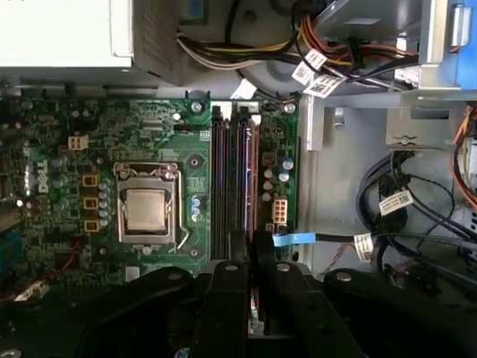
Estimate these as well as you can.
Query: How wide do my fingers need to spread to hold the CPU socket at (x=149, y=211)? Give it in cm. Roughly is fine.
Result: 5cm
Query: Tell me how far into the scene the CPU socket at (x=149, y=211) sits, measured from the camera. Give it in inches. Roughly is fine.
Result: 11in
